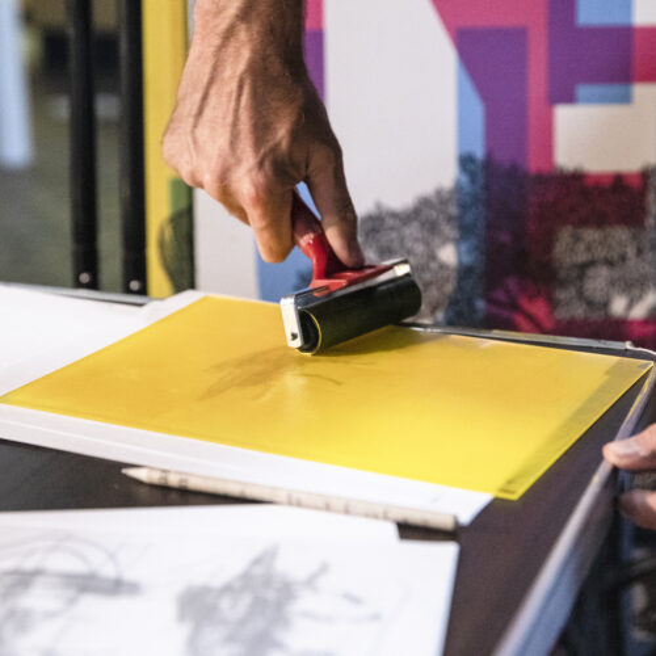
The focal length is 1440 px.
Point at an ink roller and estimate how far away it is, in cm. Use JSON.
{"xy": [343, 293], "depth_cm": 105.3}
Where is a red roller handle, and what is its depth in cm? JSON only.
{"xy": [324, 252], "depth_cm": 109.4}
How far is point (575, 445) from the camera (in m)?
0.888
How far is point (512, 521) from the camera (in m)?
0.808
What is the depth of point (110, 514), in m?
0.817
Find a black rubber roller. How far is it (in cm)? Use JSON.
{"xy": [357, 312], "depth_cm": 105.0}
